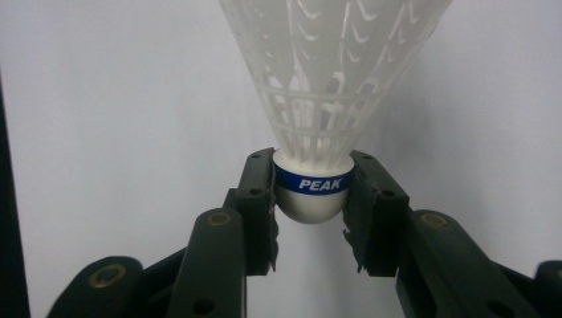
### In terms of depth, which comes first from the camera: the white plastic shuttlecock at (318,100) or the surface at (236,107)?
The white plastic shuttlecock at (318,100).

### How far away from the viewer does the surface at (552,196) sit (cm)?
About 14.9 cm.

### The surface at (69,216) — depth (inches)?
About 6.4 in.

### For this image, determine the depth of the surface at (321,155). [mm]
About 68 mm.

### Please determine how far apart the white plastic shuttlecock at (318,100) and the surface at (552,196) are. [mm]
About 166 mm.

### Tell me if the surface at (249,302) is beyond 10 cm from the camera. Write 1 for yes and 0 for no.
1

